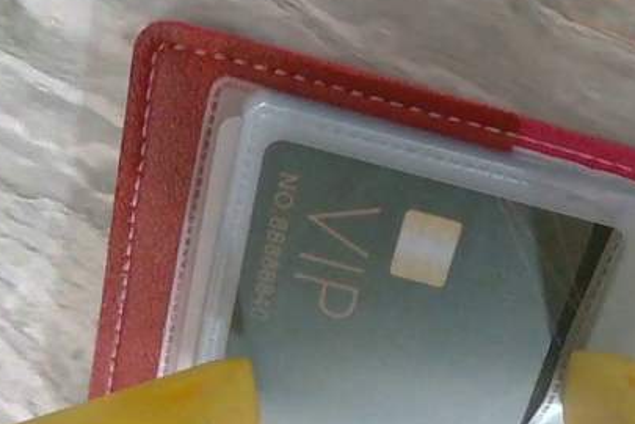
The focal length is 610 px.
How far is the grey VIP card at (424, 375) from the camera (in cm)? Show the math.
Actual size ~ 4.9 cm
Opposite edges: (233, 325), (535, 405)
Size in pixels = sqrt((535 - 233)**2 + (405 - 325)**2) = 312 px
Depth = focal length * actual size / size in pixels = 610 * 4.9 / 312 = 9.6 cm
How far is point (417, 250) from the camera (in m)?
0.090
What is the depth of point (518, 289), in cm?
9.1
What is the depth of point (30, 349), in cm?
11.7
